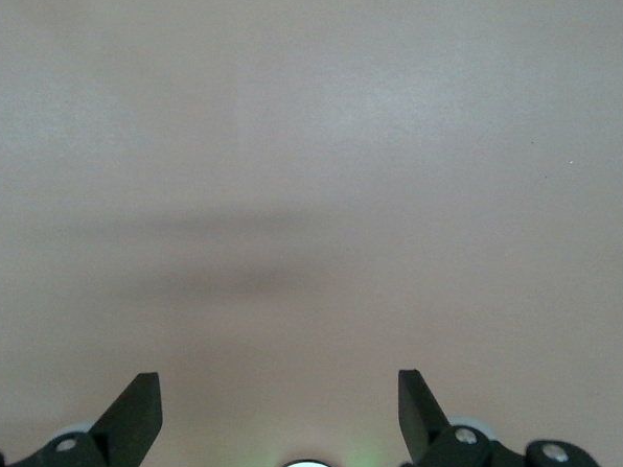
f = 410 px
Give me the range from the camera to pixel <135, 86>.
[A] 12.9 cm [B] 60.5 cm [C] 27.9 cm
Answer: [B] 60.5 cm
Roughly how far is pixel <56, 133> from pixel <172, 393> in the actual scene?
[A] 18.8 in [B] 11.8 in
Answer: [A] 18.8 in
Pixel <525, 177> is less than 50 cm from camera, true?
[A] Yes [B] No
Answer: [B] No
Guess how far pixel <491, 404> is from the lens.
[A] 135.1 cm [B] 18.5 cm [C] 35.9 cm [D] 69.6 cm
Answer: [D] 69.6 cm
